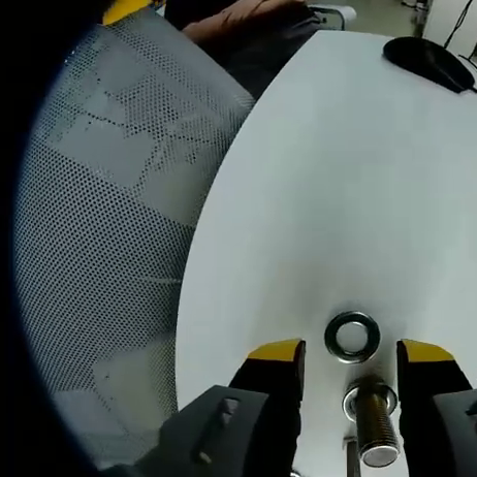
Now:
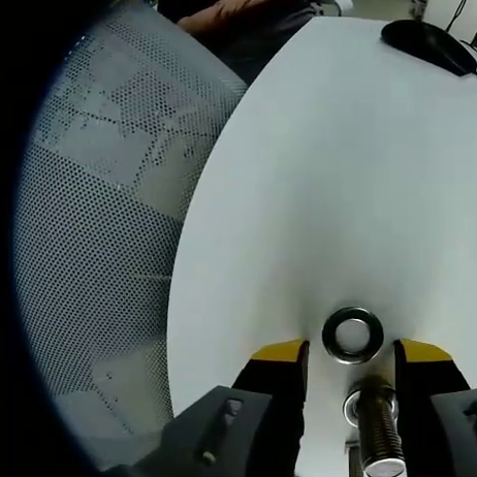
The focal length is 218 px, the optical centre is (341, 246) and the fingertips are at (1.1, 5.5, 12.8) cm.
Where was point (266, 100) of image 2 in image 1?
[273, 112]
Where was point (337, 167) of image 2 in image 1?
[339, 180]
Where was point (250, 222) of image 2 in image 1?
[257, 230]
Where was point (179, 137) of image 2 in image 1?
[181, 143]
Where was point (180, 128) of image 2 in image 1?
[182, 134]
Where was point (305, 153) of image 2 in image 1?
[310, 165]
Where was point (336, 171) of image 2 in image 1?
[338, 183]
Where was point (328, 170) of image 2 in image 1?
[331, 182]
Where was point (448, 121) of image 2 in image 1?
[444, 137]
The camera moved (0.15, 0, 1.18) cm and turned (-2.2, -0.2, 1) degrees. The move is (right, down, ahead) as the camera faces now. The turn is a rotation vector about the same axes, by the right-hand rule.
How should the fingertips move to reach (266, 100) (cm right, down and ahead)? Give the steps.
Same point in image 1: (273, 112)
Lens distortion: too large to triangulate
Estimated depth ~ 15.4 cm
Right of the camera ~ -6.8 cm
Down from the camera ~ -12.9 cm
From the fingertips = (right, down, depth) - fingertips = (-6.8, -12.9, 15.4) - (1.1, 5.5, 12.8) = (-7.9, -18.4, 2.6) cm
Between the fingers? no
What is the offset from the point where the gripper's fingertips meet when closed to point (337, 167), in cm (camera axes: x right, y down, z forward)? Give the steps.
Same point in image 1: (339, 180)
Lens distortion: small
Without the rotation = (339, 180) rotated by (2.2, 0.2, -1) degrees = (339, 171)
Shift in y = 171 - 167 = 4 px, too small to triangulate
Estimated depth ~ 14.1 cm
Right of the camera ~ -0.3 cm
Down from the camera ~ -5.3 cm
From the fingertips = (right, down, depth) - fingertips = (-0.3, -5.3, 14.1) - (1.1, 5.5, 12.8) = (-1.4, -10.8, 1.3) cm
Between the fingers? no
